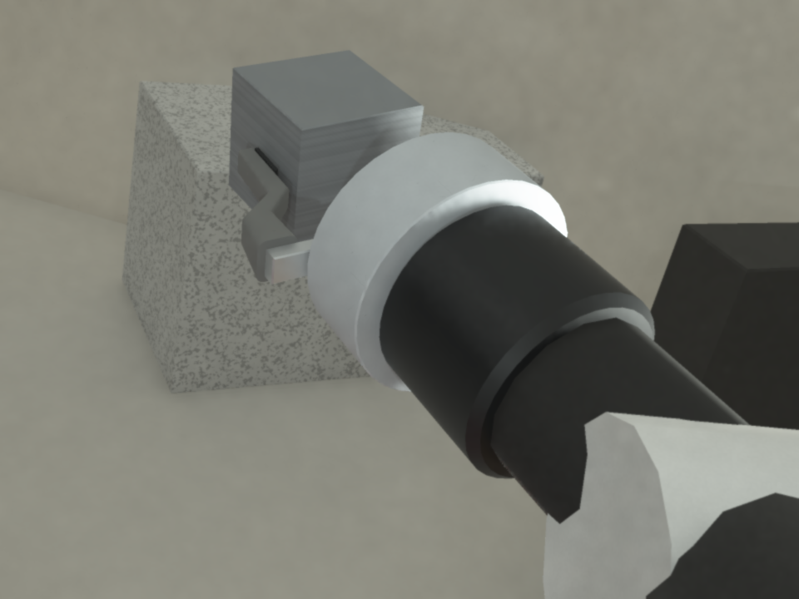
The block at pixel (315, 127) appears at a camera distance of 35.9 cm.
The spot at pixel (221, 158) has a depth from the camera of 218.8 cm.
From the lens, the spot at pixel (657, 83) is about 256.5 cm away.
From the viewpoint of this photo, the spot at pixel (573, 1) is 251.9 cm away.
